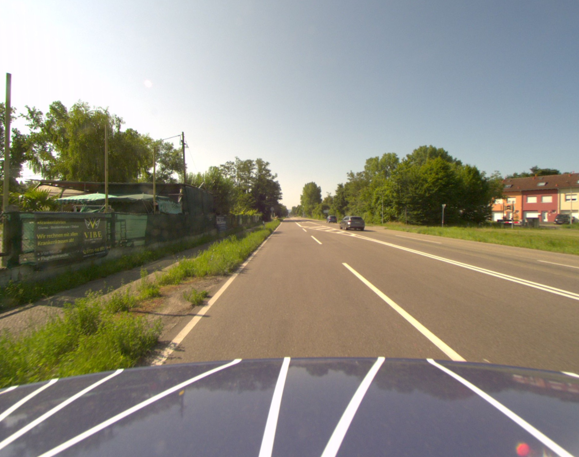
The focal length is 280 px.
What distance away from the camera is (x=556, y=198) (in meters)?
53.0

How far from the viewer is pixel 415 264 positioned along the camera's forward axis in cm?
880

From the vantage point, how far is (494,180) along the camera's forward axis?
44803 mm

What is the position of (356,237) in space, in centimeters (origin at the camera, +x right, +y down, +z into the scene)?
(459, 58, 1915)

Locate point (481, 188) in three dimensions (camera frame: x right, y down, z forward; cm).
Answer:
(2646, -562, 3837)

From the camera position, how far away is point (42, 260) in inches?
257

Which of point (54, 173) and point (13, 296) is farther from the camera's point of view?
point (54, 173)

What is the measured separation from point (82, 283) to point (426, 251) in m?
12.1

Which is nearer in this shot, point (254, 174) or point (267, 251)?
point (267, 251)

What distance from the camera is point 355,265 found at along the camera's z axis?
8993 mm

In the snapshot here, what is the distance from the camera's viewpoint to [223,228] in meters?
24.6

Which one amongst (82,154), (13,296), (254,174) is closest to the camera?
(13,296)

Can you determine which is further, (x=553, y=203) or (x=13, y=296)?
(x=553, y=203)

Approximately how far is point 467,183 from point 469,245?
30109mm

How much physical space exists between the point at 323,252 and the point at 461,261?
5189mm

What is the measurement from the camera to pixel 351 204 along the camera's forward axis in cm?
7314

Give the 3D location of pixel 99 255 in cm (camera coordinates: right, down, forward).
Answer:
(-583, 82, 853)

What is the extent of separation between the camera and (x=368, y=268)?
8.46 m

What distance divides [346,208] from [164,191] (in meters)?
60.4

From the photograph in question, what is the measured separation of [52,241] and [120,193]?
10.5 m

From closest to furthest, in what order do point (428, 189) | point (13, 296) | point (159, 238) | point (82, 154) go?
point (13, 296) < point (159, 238) < point (82, 154) < point (428, 189)

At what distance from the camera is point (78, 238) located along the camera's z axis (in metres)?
7.66

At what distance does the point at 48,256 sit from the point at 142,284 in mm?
2183
